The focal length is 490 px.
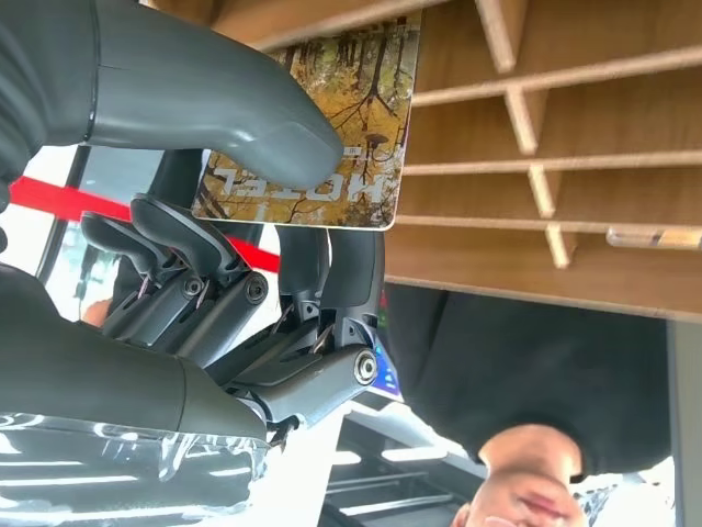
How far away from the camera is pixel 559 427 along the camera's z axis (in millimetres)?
609

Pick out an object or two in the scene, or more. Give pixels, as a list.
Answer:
- card (335, 132)

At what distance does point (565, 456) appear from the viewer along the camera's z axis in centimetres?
59.4

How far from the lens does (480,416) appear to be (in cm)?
63.9

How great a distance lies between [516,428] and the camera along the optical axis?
621 mm

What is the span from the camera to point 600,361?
0.597 metres
